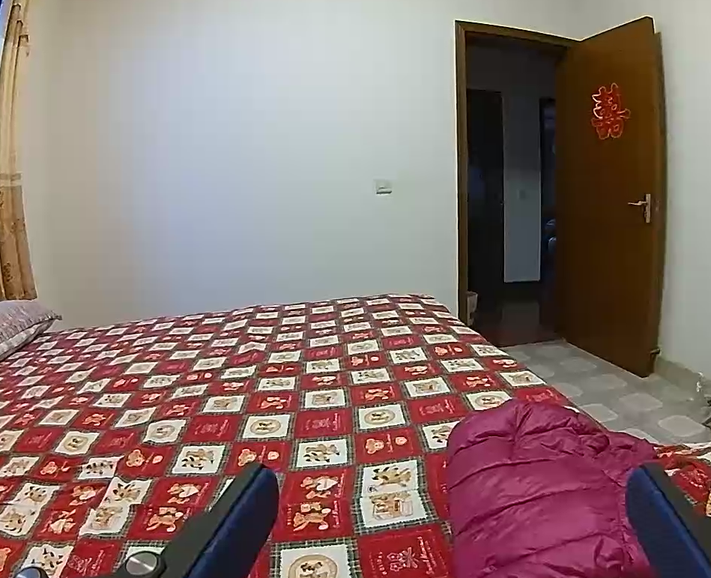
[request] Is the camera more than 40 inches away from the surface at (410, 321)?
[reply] yes
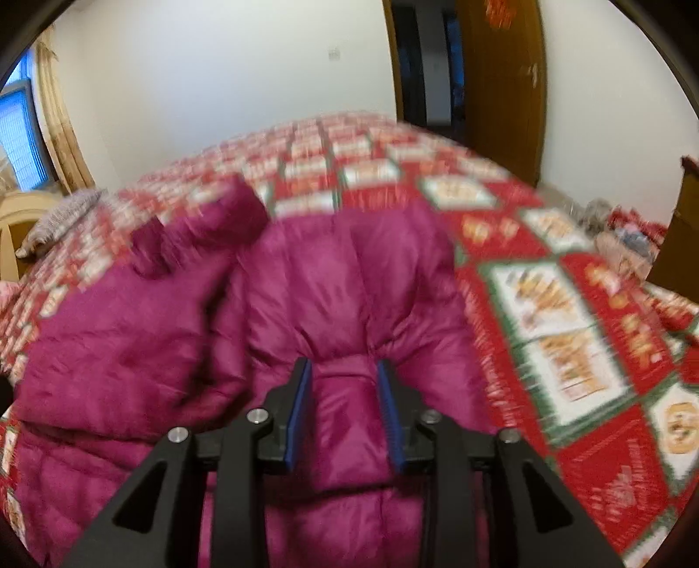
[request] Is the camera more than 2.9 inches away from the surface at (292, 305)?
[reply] yes
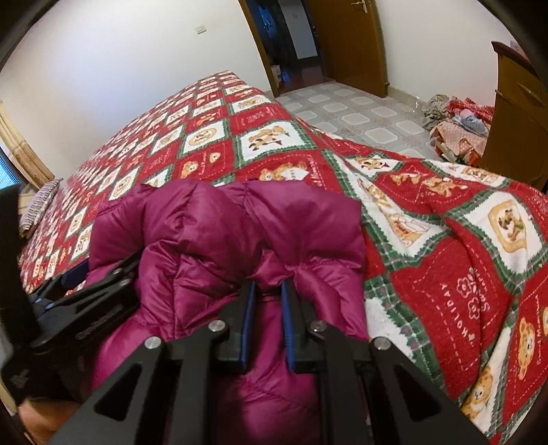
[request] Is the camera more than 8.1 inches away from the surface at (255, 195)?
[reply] no
